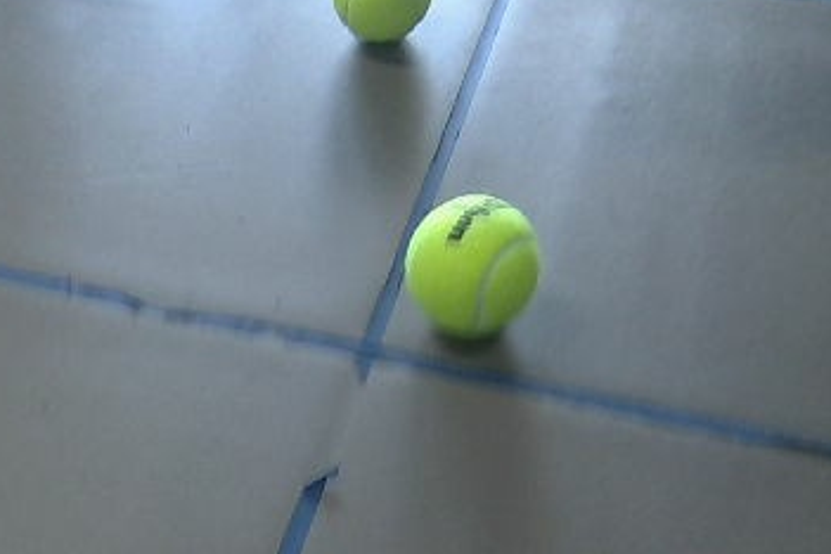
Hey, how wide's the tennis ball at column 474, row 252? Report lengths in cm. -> 6.7 centimeters.
